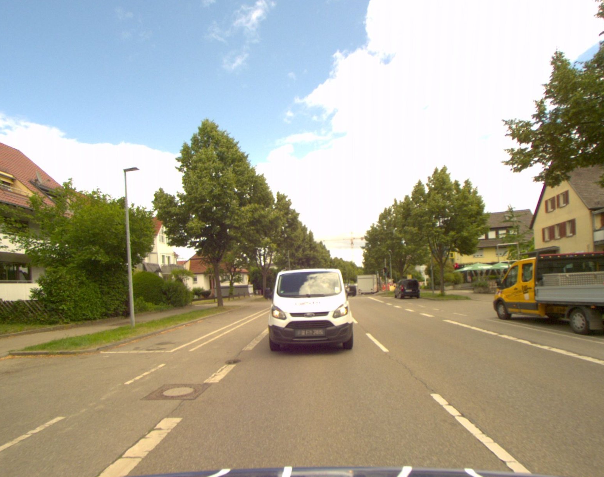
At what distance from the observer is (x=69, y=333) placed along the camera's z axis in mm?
12627

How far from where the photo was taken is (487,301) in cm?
2509

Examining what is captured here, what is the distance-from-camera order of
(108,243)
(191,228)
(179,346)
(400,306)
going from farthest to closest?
(400,306)
(191,228)
(108,243)
(179,346)

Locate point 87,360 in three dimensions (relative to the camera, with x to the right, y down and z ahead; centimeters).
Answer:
(-536, 301, 823)

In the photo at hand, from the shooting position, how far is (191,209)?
2266 centimetres

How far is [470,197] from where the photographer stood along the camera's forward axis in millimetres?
27418

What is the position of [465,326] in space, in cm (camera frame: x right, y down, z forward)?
(591, 321, 1271)

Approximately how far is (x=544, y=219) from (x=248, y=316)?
32.7m

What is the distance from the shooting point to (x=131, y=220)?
14.7 meters

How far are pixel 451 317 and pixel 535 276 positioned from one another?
510 cm

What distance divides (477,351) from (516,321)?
6.69m

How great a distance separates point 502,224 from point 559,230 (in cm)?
2681

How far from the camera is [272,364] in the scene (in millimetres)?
7232

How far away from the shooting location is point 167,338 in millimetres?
11661

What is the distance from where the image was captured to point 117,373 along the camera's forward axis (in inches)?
265

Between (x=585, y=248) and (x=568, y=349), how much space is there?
89.5 feet

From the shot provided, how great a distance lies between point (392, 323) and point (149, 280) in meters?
17.0

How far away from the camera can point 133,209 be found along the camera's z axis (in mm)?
14804

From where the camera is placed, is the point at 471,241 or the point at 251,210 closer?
the point at 251,210

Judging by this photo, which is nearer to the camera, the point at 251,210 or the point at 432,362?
the point at 432,362

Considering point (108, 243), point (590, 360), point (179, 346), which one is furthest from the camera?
point (108, 243)

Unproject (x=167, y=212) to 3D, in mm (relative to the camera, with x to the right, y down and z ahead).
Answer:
(-8224, -1488, 21573)
